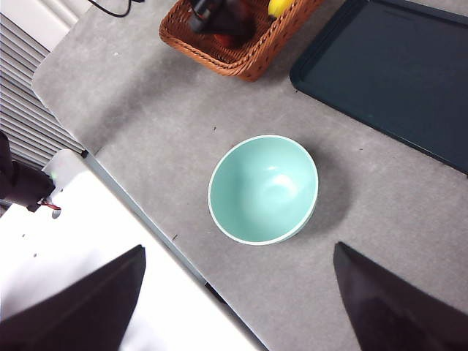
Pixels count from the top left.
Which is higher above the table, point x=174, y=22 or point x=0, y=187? point x=0, y=187
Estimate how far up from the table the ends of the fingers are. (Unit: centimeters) 24.3 centimeters
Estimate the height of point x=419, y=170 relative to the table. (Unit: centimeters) 0.0 centimeters
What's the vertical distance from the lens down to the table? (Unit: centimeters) 35.9 centimeters
